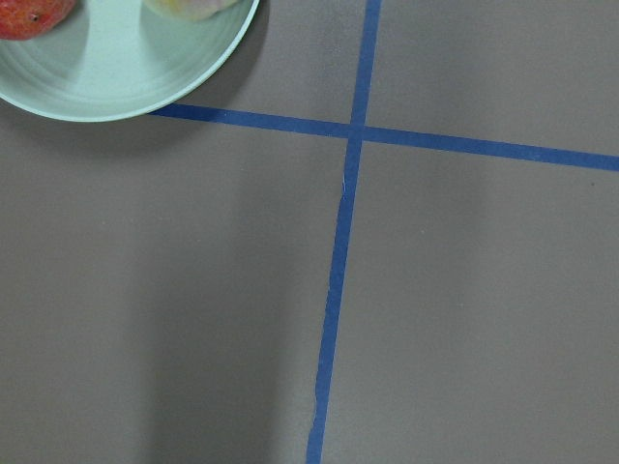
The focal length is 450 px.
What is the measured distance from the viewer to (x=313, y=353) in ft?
1.008

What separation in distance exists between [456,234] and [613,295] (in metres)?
0.115

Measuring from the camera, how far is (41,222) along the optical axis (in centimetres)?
31.3

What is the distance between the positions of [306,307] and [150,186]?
0.138 metres

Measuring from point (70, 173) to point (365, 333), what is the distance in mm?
235

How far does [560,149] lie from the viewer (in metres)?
0.307

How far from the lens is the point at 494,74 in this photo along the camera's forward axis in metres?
0.309

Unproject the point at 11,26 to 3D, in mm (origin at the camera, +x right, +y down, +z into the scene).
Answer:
(-183, -125, 272)

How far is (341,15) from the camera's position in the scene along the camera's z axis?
0.313m

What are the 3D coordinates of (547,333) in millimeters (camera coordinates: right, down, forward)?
(163, 71, 304)

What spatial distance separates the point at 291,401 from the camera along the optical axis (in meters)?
0.307

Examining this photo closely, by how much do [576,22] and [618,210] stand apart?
0.438 feet

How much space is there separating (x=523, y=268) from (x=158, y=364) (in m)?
0.261

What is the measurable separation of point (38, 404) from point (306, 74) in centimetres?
29.7

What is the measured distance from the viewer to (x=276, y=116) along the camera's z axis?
1.023ft

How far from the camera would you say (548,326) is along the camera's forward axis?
304 millimetres

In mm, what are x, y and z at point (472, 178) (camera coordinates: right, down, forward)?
(112, -36, 308)

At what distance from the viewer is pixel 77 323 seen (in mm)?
311
